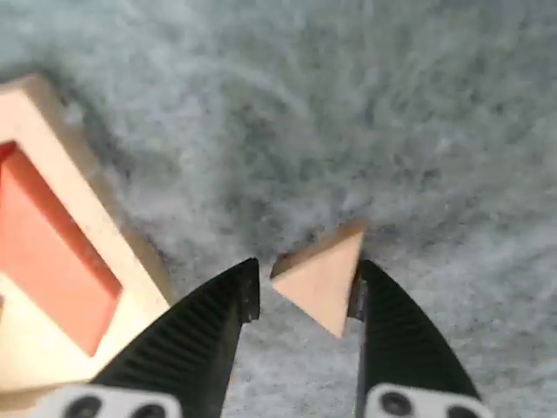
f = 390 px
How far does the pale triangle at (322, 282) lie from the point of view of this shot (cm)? 11.3 cm
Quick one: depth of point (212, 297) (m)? 0.105 m
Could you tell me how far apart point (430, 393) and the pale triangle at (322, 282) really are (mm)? 44 mm
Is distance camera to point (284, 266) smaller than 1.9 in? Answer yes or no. No
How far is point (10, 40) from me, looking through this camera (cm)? 8.5 cm
